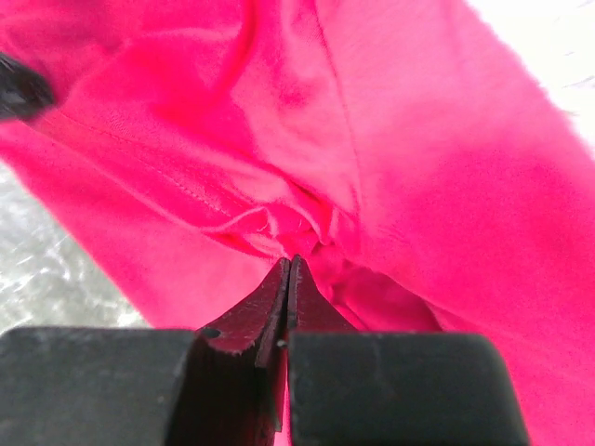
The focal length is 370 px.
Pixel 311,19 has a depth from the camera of 0.127 metres.
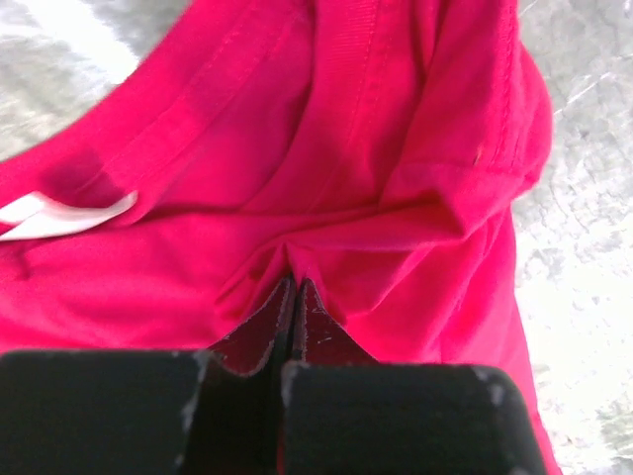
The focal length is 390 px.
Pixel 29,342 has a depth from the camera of 0.140 metres.
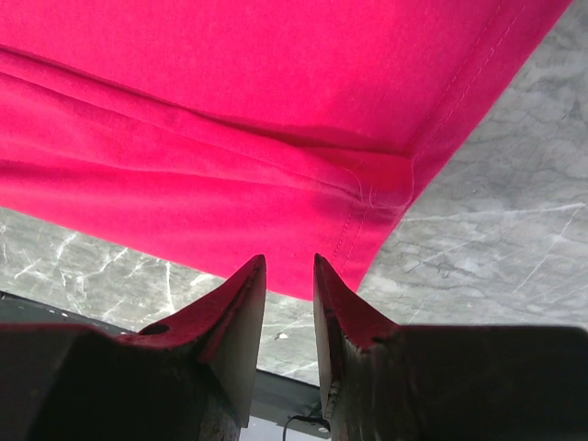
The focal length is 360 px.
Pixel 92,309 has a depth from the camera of 0.298 metres.
